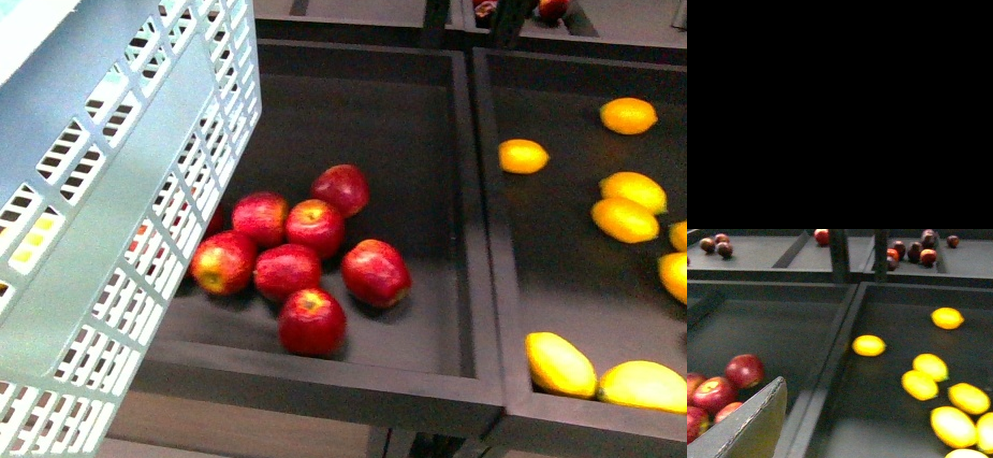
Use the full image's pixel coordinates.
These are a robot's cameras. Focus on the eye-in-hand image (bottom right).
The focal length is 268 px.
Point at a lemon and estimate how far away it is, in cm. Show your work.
Position in the image: (868, 344)
Edge pixels: (869, 334), (869, 356)
Size in pixels = 356 - 334 = 22 px
Physical size: about 6.2 cm
Distance from the camera = focal length * physical size / size in pixels = 268 * 6.2 / 22 = 75.5 cm
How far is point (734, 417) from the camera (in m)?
0.07
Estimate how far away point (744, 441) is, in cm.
7.2
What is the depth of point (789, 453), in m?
0.42
